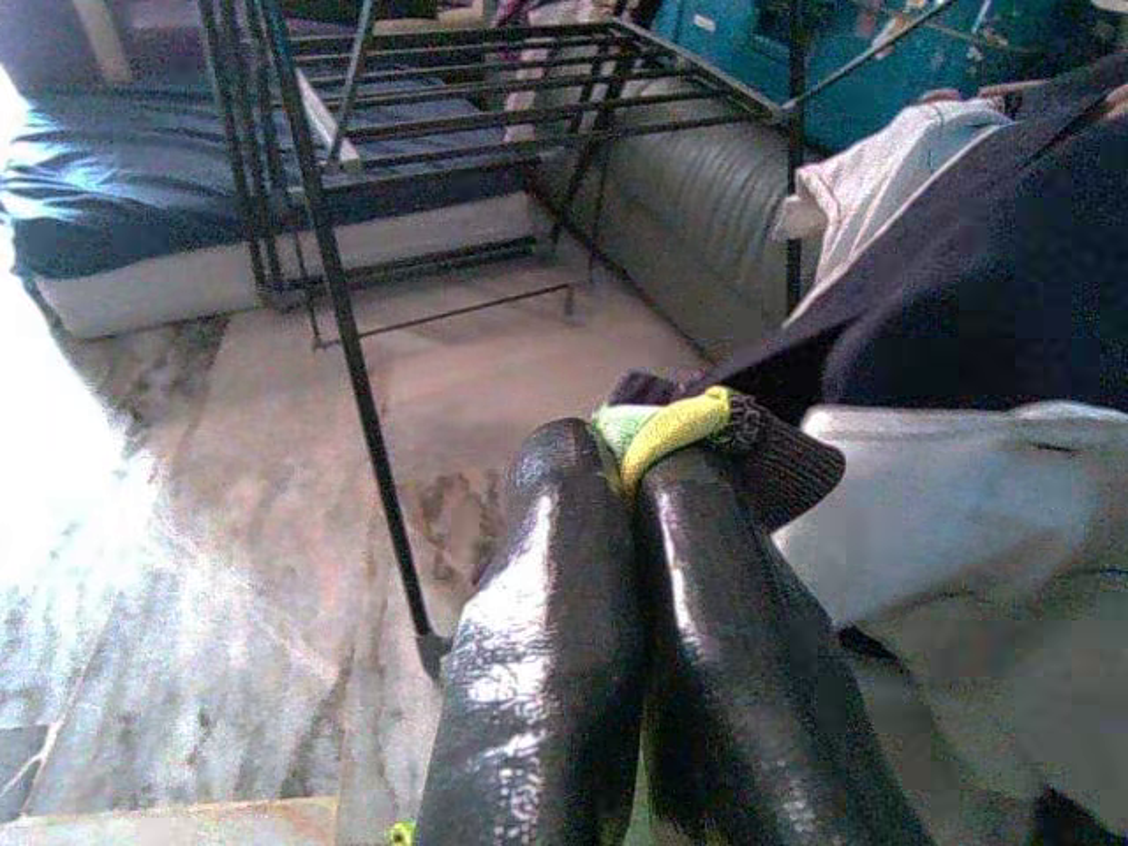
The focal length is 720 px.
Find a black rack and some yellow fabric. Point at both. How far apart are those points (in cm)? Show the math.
Black rack: pixel (288, 89), depth: about 60.0 cm
Yellow fabric: pixel (688, 422), depth: about 8.1 cm
Difference in the image plane: about 37.4 cm
Depth difference = 60.0 - 8.1 = 51.9 cm
Straight-line distance = sqrt(difference in the image plane^2 + depth difference^2) = sqrt(37.4^2 + 51.9^2) = 64.0 cm
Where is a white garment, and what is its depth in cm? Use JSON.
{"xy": [855, 192], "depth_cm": 30.2}
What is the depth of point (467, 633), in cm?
6.3
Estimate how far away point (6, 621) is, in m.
0.82
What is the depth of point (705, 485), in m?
0.07
